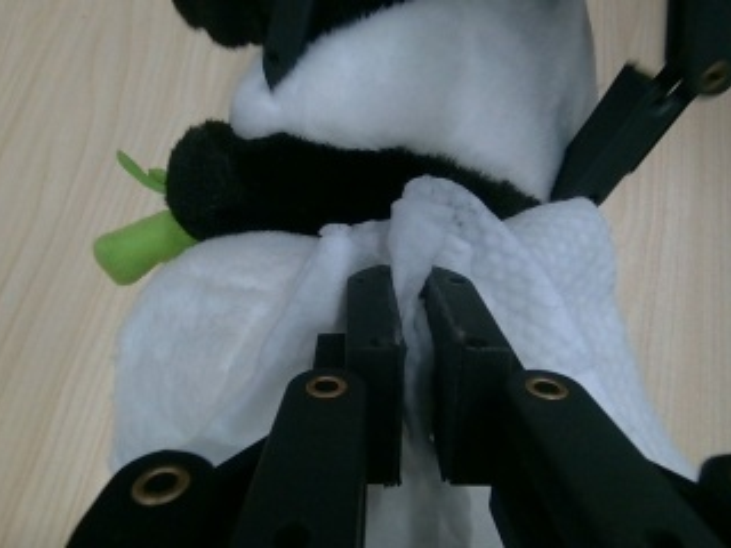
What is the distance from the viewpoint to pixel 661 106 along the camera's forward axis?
4.58 inches

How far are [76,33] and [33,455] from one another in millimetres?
245

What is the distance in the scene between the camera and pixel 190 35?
29.3cm

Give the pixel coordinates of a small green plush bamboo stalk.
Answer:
(138, 245)

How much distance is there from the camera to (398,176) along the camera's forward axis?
113 mm

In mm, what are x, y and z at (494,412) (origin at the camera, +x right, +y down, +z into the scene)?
(19, 21, 74)

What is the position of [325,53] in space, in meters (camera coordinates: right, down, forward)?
(-0.009, -0.051, 0.115)

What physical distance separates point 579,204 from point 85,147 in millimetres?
264

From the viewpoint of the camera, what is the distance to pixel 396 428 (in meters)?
0.07

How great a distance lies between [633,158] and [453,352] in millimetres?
84

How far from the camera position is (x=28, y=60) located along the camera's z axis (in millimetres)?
297

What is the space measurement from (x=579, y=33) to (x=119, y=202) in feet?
0.74

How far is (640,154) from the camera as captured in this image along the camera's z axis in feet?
0.41

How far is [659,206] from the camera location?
0.772ft

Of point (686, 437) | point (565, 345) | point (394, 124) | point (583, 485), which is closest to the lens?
point (583, 485)

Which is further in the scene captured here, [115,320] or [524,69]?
[115,320]

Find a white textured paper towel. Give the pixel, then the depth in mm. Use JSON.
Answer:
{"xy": [254, 332], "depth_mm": 88}

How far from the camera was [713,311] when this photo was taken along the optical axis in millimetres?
218

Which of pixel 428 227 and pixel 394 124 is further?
pixel 394 124
